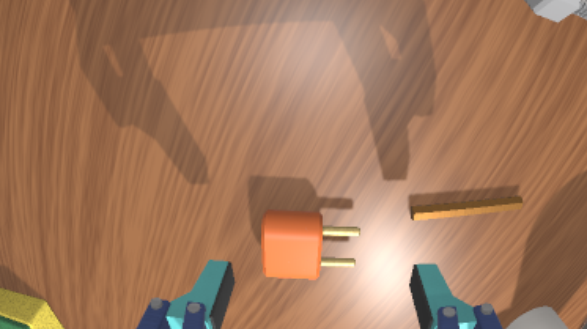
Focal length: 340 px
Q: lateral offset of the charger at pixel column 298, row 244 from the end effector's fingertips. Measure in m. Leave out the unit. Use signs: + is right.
-0.011
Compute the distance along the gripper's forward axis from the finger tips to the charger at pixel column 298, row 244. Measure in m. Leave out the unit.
0.013
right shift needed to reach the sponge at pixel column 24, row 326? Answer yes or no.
No
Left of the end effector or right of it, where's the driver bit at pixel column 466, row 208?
right
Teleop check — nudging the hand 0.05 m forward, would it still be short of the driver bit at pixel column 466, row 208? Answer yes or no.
No
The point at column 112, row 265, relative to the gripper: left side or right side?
left
